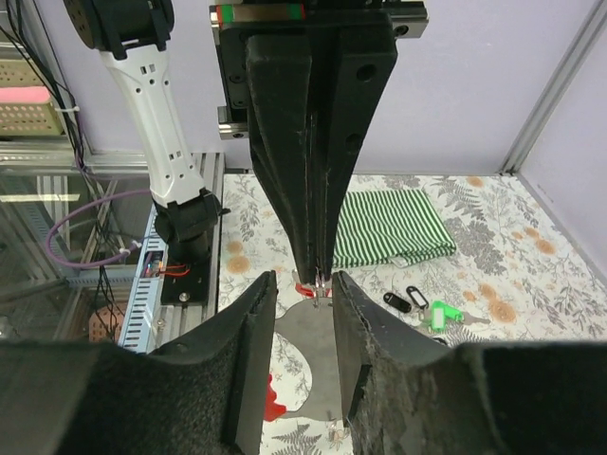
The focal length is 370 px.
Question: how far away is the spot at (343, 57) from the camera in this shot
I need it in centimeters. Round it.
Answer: 12

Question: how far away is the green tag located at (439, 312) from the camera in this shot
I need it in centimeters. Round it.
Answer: 58

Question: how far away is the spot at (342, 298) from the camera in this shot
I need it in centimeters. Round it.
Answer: 11

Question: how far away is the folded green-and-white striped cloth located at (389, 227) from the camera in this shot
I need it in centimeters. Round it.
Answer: 71

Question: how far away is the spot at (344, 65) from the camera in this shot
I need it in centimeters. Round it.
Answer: 13

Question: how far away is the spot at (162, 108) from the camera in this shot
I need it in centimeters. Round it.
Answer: 44

